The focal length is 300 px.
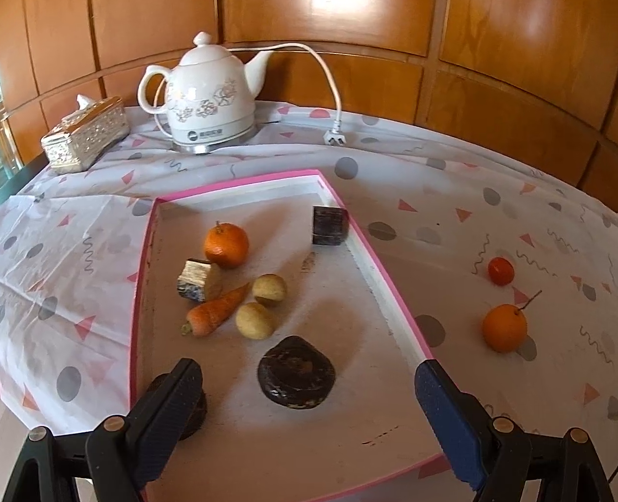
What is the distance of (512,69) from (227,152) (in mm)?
506

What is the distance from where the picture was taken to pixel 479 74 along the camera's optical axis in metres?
0.392

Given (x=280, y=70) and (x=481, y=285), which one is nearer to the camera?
(x=481, y=285)

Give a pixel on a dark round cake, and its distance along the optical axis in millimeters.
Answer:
[298,371], 164 millimeters

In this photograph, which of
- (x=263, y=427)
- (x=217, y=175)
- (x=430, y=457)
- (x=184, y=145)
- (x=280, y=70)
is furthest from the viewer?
(x=280, y=70)

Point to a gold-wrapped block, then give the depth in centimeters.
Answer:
[199,279], 21.2 centimeters

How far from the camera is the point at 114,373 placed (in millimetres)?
181

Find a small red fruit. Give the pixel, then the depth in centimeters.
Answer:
(500, 271), 25.6 centimeters

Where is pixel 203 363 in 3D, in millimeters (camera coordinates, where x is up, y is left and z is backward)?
(-79, 75, -193)

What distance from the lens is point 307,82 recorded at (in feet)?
1.616

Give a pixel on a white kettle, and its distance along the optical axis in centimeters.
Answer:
(208, 100), 39.0 centimeters

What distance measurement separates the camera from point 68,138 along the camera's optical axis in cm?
38.8

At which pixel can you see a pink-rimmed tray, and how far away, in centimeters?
(378, 274), 22.9 centimeters

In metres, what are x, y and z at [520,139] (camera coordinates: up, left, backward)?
(0.222, -0.397, -0.435)

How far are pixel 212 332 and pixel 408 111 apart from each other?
48.7cm

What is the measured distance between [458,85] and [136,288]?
1.811ft

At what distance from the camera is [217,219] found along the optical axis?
30.9 centimetres

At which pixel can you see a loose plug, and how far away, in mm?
(335,135), 430 mm

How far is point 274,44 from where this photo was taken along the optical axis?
456mm

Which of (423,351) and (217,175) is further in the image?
(217,175)

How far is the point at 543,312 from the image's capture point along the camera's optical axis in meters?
0.241

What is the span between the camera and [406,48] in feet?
1.327

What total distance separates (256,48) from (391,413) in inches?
23.41
